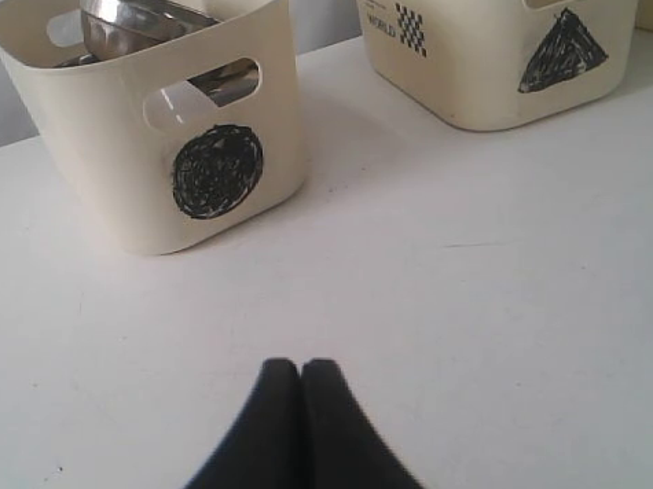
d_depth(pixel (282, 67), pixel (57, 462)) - 109 mm
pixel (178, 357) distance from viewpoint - 375 mm
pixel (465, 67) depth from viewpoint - 499 mm
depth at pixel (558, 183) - 464 mm
